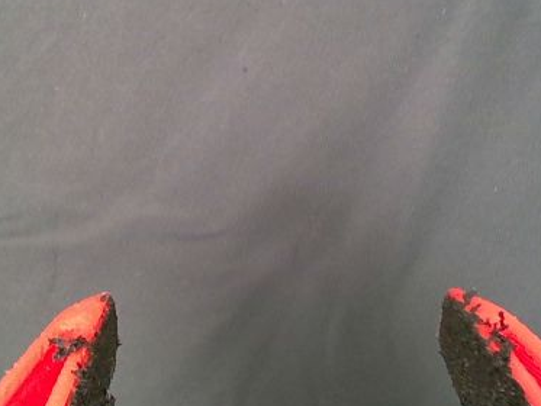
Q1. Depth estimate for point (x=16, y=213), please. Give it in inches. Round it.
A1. Close to 8 in.

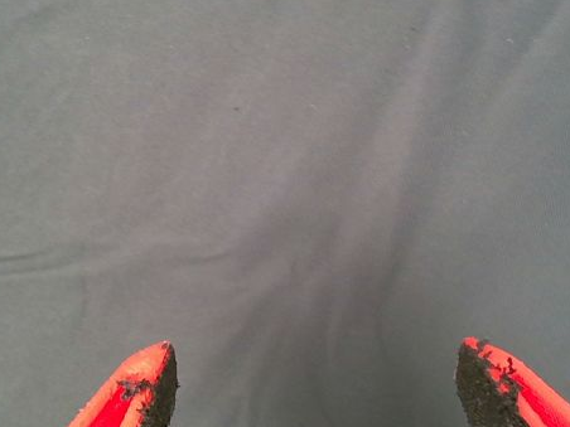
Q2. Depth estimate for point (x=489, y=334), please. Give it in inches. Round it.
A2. Close to 8 in.

